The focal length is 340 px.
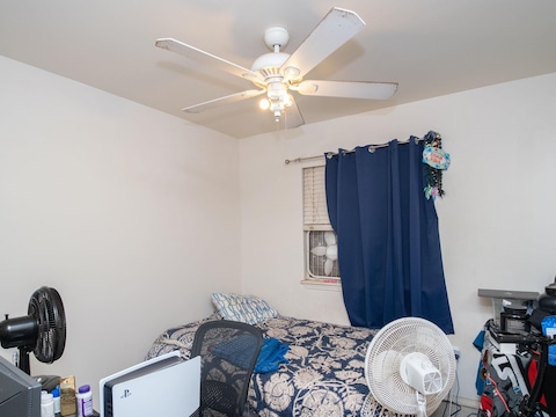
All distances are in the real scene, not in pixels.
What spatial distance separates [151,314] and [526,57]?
11.3ft

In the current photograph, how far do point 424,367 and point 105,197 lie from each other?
2470mm

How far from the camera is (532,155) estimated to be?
2.68m

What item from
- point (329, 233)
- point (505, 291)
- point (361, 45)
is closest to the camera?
point (361, 45)

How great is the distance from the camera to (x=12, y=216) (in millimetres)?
2086

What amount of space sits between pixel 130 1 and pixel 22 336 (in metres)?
1.62

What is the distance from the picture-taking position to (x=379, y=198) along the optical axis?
3.13m

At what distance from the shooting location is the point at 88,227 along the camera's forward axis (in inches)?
98.3

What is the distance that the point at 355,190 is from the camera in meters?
3.30

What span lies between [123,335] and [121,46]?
210 cm

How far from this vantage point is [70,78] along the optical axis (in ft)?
8.10

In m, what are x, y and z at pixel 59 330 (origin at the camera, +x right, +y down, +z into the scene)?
(-0.87, 0.49, 1.28)

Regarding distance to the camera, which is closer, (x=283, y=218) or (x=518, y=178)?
(x=518, y=178)

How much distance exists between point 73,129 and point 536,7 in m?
2.93

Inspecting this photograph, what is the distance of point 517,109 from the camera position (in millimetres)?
2745

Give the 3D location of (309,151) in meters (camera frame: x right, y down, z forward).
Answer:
(0.34, -0.60, 3.66)

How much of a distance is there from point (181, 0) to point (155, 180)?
1662mm

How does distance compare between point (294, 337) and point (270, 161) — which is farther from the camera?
point (270, 161)

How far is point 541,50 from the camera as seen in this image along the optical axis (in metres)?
2.30

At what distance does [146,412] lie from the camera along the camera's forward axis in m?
0.78

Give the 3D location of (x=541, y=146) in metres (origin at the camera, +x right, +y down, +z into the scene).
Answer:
(2.01, -0.46, 2.65)

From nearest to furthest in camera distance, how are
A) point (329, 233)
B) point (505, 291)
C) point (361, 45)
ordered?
point (361, 45), point (505, 291), point (329, 233)
